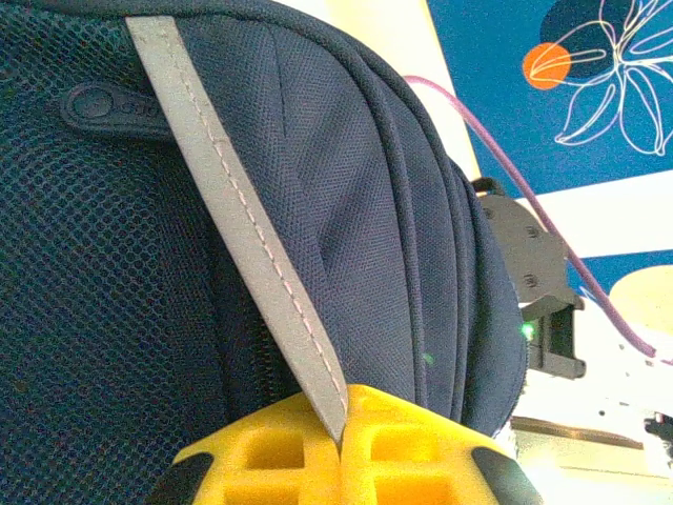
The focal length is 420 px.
Along the camera's viewing axis, how much farther is the navy fabric at (400,242) than the point at (329,449), in inches? Tell me briefly. Something like 2.1in.
distance camera the point at (376,146)
[inches] Tell me briefly. 4.7in or so.
distance the point at (362,104) and the point at (137,351)
[inches] Tell me briefly. 3.5in
From where the camera sits, does the point at (441,181) lie nearer than the point at (298,421)? Return a boolean. false
Checking: how far is the point at (281,445) from my camera right now, in inches? Tell me briefly. Roughly 2.8in.
Any idea how far the navy fabric at (400,242) is from the point at (376,146), in inches? Tell me briefly. I'd say 1.1in.
What is the depth value of the point at (362,104), in inches? Tell me briefly. Roughly 4.8in from the viewpoint.
